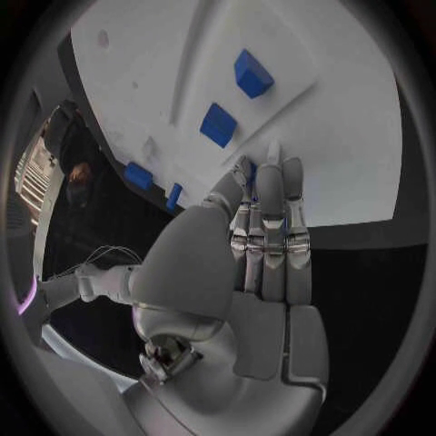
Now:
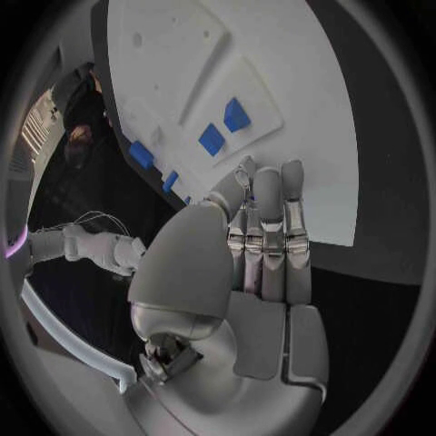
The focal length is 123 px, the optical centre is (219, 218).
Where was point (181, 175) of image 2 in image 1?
[185, 186]
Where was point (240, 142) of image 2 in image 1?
[258, 118]
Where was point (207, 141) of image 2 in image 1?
[213, 128]
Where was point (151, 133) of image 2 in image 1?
[142, 147]
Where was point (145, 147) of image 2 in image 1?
[140, 166]
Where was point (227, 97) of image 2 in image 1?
[233, 55]
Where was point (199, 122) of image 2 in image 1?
[196, 109]
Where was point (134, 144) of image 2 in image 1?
[129, 166]
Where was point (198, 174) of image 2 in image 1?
[205, 179]
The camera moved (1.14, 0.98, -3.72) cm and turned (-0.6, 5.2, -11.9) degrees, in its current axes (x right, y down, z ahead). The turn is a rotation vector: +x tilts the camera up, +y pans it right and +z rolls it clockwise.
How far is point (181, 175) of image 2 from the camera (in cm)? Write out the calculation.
In image 1: (185, 186)
Lens distortion: too large to triangulate
Depth by eye ~ 23.6 cm
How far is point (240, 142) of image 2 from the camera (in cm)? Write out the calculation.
In image 1: (258, 118)
Lens distortion: too large to triangulate
Depth by eye ~ 11.1 cm
